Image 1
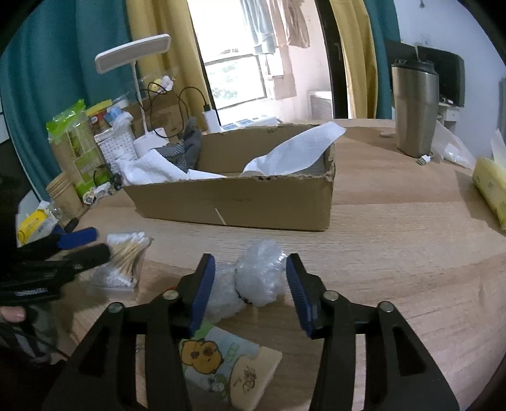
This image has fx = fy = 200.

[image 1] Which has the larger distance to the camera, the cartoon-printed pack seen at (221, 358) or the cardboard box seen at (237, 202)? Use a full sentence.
Looking at the cartoon-printed pack seen at (221, 358) and the cardboard box seen at (237, 202), the one further back is the cardboard box.
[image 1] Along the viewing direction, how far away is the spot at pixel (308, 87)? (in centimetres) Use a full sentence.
The spot at pixel (308, 87) sits 211.3 cm from the camera.
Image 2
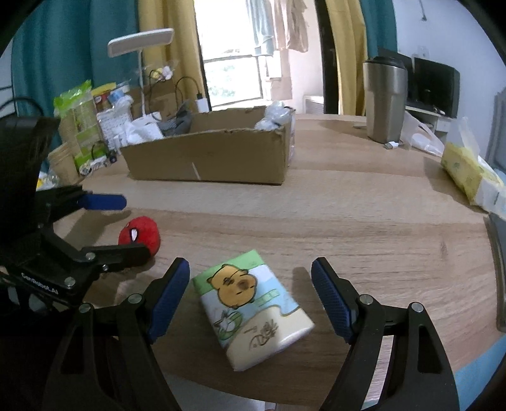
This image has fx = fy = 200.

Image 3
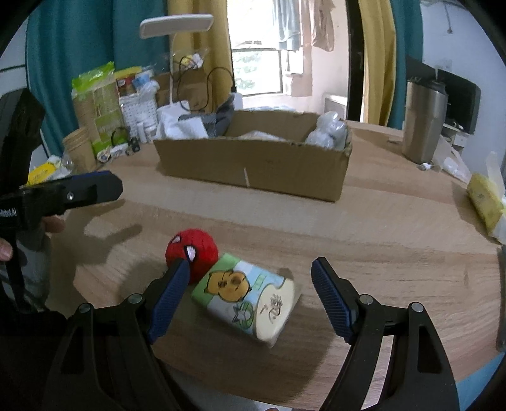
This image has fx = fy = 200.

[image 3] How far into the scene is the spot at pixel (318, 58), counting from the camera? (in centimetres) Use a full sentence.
From the lens, the spot at pixel (318, 58) is about 181.7 cm away.
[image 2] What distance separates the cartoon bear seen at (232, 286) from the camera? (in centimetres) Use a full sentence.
The camera depth at the cartoon bear seen at (232, 286) is 10.4 cm.
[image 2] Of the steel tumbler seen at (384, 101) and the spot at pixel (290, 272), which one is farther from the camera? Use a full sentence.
In terms of distance to the camera, between the spot at pixel (290, 272) and the steel tumbler seen at (384, 101) the larger belongs to the steel tumbler seen at (384, 101).
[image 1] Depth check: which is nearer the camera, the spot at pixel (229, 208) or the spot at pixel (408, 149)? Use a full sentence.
The spot at pixel (229, 208) and the spot at pixel (408, 149) differ in depth, and the closer of them is the spot at pixel (229, 208).
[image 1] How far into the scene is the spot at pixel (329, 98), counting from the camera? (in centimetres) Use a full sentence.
The spot at pixel (329, 98) sits 192.0 cm from the camera.
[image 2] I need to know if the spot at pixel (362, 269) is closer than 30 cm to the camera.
yes
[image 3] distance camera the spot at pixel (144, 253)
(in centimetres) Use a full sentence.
The spot at pixel (144, 253) is at a depth of 17.8 cm.
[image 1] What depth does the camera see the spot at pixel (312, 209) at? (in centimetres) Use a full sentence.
The camera's distance to the spot at pixel (312, 209) comes out to 16.2 cm.
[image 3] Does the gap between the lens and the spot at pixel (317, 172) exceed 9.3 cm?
yes
